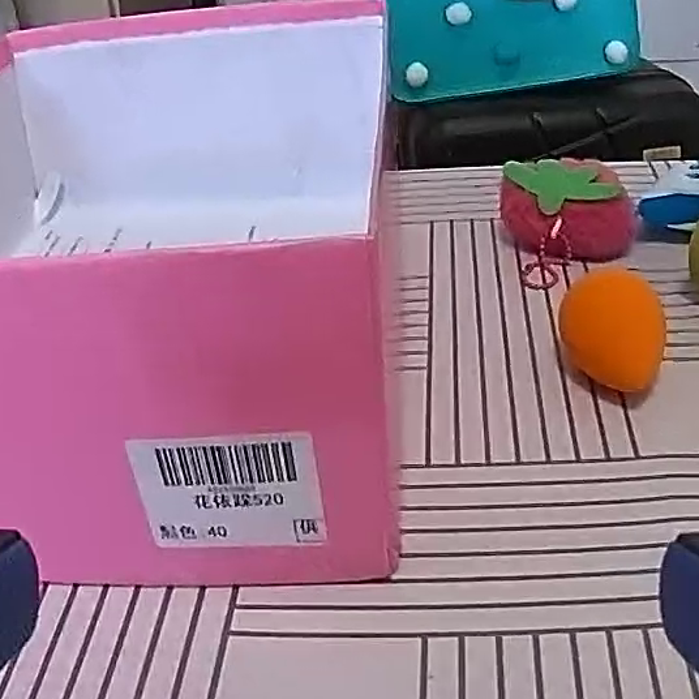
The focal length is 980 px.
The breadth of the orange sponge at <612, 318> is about four centimetres.
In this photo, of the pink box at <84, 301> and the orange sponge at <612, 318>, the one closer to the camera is the pink box.
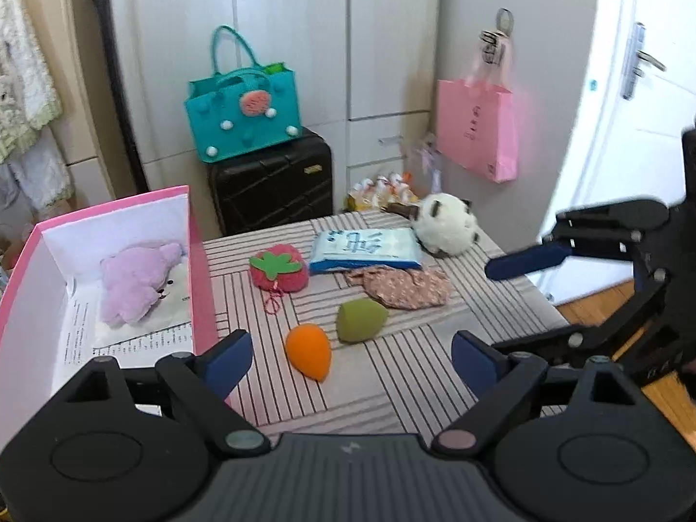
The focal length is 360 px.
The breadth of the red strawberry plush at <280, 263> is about six centimetres.
